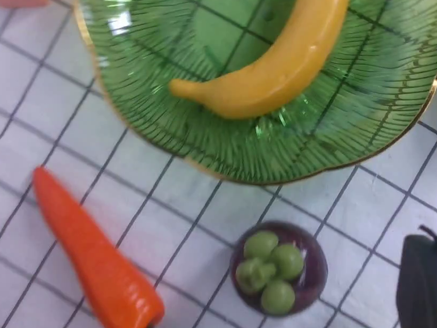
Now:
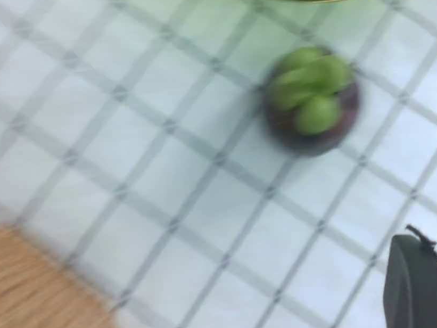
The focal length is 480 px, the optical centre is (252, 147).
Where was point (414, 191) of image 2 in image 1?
out of view
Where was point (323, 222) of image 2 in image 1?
out of view
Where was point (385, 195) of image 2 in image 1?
out of view
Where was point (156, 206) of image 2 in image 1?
out of view
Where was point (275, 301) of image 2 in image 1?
out of view
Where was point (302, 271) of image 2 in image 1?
out of view
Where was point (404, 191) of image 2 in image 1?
out of view
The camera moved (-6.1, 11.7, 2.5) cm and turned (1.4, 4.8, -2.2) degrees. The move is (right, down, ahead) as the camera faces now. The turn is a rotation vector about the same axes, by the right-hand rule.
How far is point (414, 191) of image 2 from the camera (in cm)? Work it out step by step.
Match in image 1: out of view, so can't triangulate
Depth by eye ~ 31.2 cm
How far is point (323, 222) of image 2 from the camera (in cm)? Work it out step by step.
Match in image 1: out of view, so can't triangulate
Depth by eye ~ 30.6 cm
